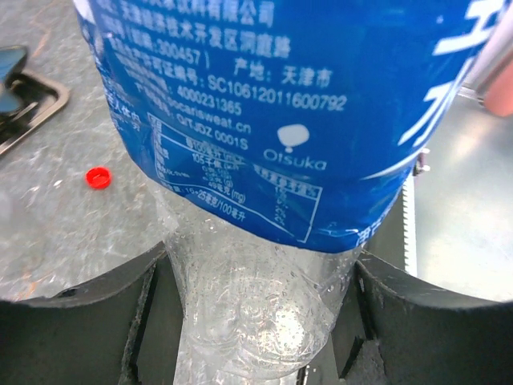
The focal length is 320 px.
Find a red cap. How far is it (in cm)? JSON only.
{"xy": [99, 177], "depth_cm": 41.3}
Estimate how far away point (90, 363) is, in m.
0.06
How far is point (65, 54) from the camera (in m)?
0.54
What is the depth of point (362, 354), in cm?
9.1
